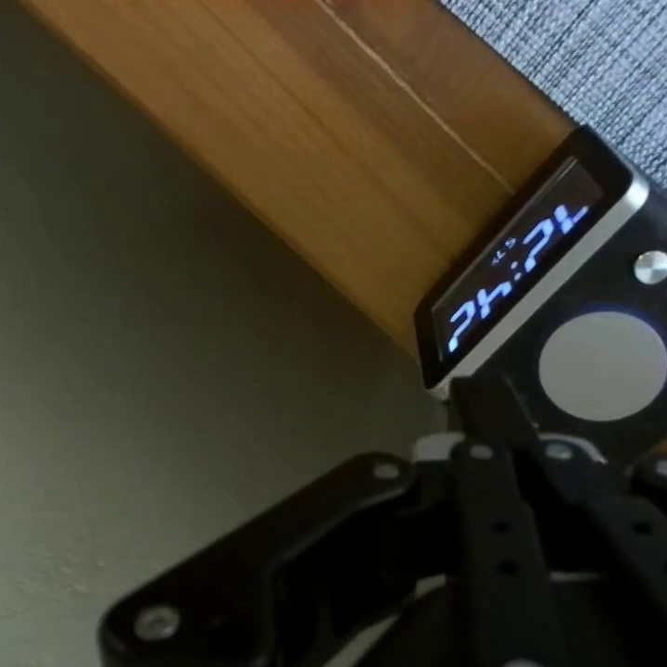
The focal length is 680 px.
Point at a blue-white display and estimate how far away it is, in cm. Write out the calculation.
Location: (478, 302)
Edge pixels: (440, 344), (590, 177)
Size in pixels = sqrt((590 - 440)^2 + (344 - 177)^2) = 224 px
True size ≈ 7.7 cm
Distance from the camera = focal length * true size / size in pixels = 680 * 7.7 / 224 = 23.4 cm
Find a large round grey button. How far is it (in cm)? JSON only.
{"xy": [601, 359], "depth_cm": 21.5}
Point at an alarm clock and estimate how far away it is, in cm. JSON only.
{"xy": [597, 302], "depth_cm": 21.0}
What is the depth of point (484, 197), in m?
0.269
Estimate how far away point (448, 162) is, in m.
0.265
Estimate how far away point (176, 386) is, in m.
0.532
